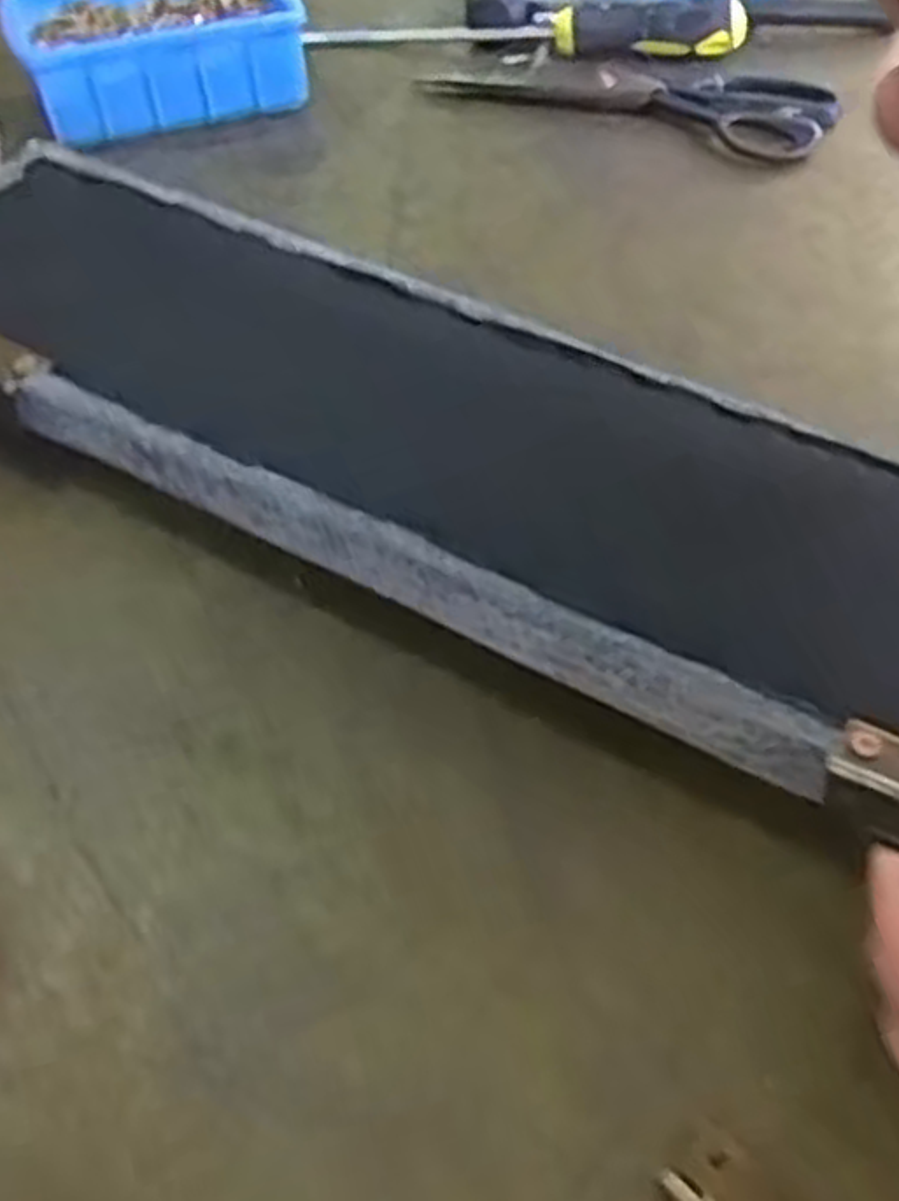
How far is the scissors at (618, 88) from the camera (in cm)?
66.6
